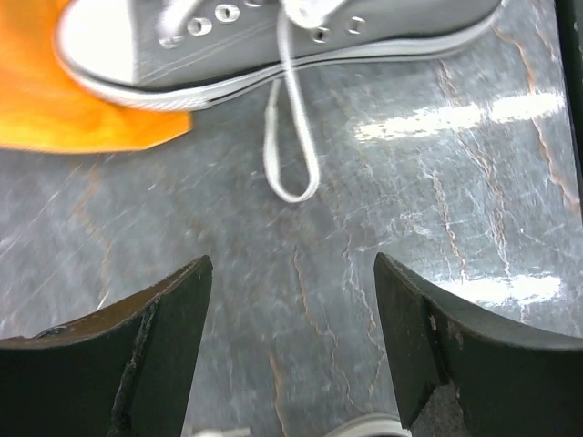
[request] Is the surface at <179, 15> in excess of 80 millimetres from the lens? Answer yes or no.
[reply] Yes.
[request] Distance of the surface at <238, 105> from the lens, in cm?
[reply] About 22.7 centimetres.
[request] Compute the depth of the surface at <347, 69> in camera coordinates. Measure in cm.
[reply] About 21.6 centimetres.
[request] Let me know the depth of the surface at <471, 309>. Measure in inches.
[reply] About 3.7 inches.
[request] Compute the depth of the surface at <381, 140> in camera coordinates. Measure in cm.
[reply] About 21.2 centimetres.
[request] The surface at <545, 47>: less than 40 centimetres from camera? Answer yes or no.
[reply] Yes.
